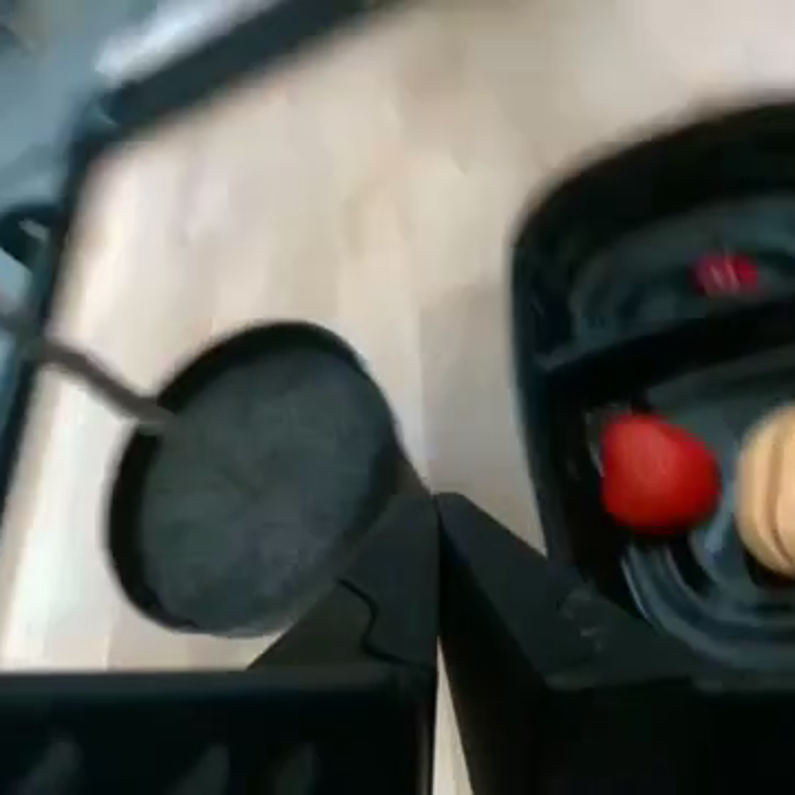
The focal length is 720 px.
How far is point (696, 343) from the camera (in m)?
0.277
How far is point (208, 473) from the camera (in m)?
0.278
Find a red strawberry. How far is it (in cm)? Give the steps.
Position in the image: (661, 467)
Edge pixels: (603, 473), (716, 473)
Apparent size = 716 − 603 = 113 px
Actual size ≈ 3.9 cm
Distance = focal length × actual size ÷ apparent size = 720 × 3.9 ÷ 113 = 24.8 cm
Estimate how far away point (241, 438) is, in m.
0.279
